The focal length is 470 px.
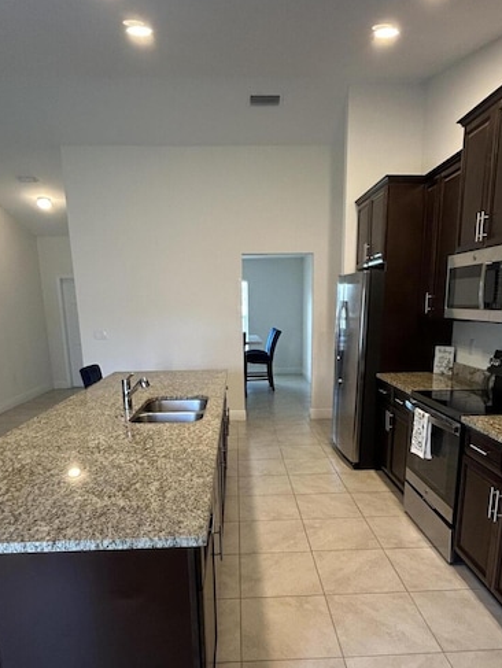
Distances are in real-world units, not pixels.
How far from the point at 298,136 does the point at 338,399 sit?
3.00 metres

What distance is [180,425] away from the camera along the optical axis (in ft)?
7.28

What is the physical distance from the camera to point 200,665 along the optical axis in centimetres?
126

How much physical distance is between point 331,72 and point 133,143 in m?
2.46

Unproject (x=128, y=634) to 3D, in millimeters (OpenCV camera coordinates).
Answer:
(-349, 854, 1208)

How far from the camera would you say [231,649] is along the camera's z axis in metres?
1.81

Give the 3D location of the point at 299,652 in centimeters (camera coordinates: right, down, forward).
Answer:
(21, 135, 178)

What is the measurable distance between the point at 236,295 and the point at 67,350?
4419mm

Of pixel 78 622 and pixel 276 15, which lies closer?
pixel 78 622

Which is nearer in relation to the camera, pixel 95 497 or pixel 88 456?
pixel 95 497

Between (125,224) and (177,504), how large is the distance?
5.05 meters

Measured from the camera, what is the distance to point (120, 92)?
467 centimetres

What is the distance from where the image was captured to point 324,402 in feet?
19.2

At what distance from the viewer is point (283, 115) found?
202 inches

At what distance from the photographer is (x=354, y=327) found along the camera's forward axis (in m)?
3.95

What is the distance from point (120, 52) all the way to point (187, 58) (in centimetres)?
49

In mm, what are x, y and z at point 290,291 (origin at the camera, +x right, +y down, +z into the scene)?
(760, -702, 9433)

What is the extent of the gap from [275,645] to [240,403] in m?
4.09

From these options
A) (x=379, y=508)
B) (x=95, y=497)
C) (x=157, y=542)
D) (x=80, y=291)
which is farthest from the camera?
(x=80, y=291)

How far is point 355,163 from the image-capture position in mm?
4679

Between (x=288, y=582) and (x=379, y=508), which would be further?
(x=379, y=508)

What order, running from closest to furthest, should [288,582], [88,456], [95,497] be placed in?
[95,497]
[88,456]
[288,582]

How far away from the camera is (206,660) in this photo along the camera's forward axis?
1356 millimetres
